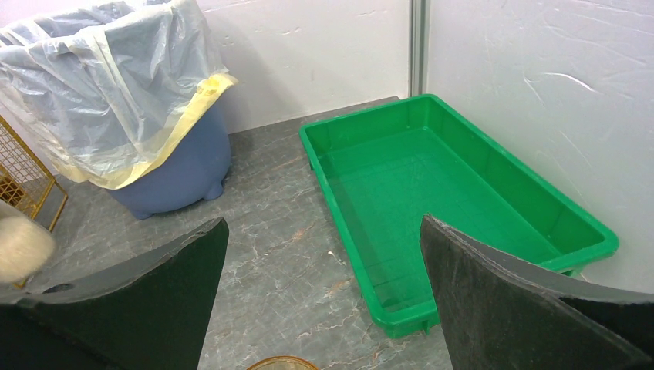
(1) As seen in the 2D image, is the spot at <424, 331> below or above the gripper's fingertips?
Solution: The spot at <424, 331> appears below the gripper's fingertips in the 2D image.
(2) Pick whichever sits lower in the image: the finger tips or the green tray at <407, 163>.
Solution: The finger tips are lower in the image.
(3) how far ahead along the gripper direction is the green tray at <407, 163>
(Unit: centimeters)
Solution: Counting only the direction the gripper points, the green tray at <407, 163> is ahead of the jaw tips by 28.7 cm.
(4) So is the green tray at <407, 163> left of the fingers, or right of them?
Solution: With the gripper as reference, the green tray at <407, 163> sits to the right.
